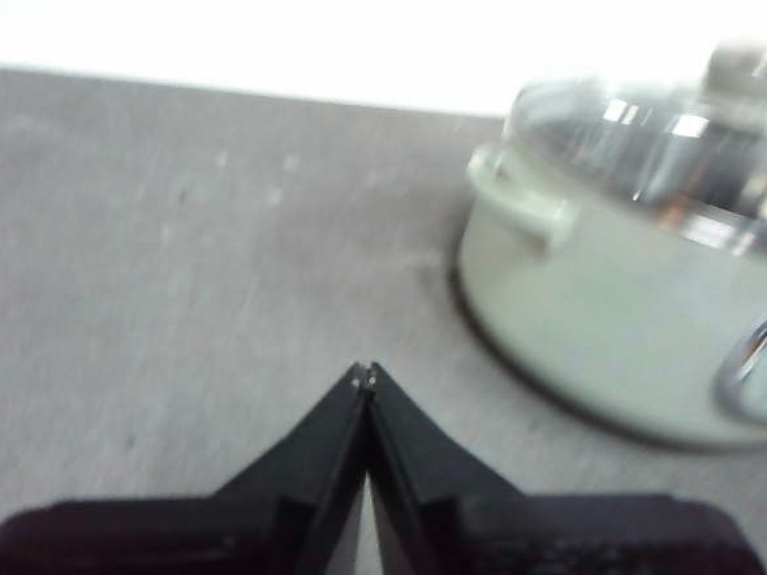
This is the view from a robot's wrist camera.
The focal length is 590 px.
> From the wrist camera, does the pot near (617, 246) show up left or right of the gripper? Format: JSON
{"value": "right"}
